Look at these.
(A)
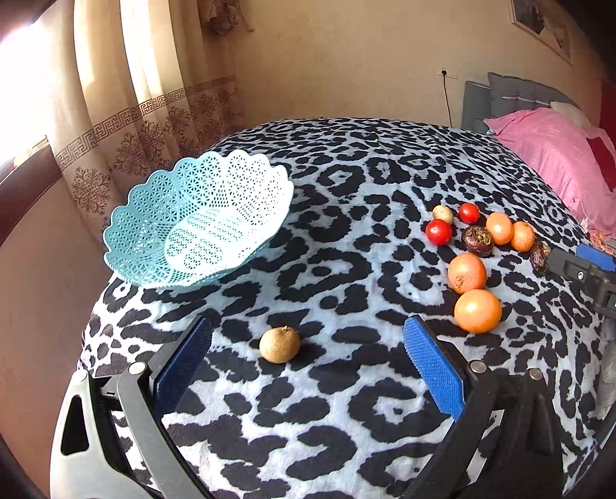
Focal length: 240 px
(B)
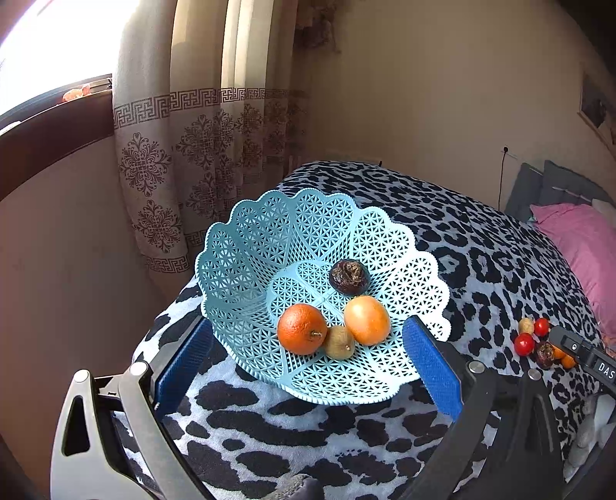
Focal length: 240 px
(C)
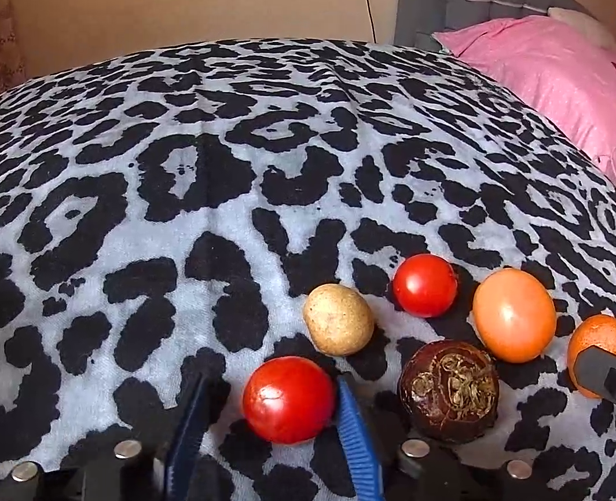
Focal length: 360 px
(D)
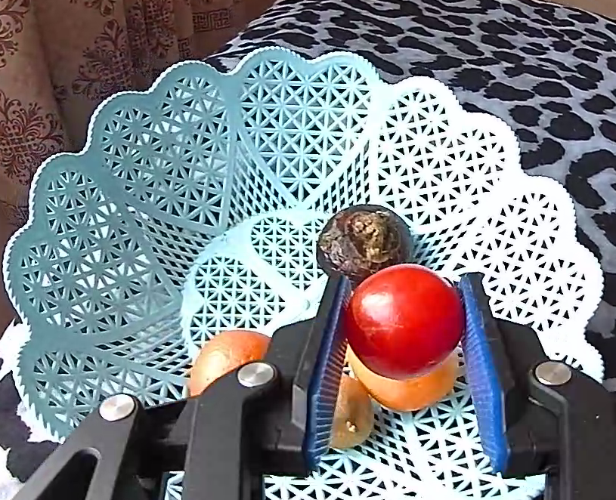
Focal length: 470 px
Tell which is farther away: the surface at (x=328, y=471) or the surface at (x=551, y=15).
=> the surface at (x=551, y=15)
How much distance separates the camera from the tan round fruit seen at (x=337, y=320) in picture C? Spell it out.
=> twelve centimetres
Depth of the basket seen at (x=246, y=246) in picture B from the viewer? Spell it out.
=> twenty-two centimetres
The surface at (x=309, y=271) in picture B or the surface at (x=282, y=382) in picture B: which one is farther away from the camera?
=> the surface at (x=309, y=271) in picture B
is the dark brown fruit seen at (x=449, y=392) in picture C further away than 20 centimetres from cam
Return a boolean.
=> false
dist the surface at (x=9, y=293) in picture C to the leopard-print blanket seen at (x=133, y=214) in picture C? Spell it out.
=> eight centimetres
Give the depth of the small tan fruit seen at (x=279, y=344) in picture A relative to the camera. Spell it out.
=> fifteen centimetres
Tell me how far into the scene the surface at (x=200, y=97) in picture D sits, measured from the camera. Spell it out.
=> twenty-one centimetres
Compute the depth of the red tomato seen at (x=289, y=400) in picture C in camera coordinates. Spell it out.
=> ten centimetres
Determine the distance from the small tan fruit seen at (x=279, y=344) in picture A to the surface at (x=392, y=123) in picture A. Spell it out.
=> fifty-six centimetres
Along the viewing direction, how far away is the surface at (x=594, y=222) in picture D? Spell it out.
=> twenty-three centimetres
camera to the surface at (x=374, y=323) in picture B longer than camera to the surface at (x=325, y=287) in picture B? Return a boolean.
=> false
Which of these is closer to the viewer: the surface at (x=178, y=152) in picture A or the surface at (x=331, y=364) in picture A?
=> the surface at (x=331, y=364) in picture A
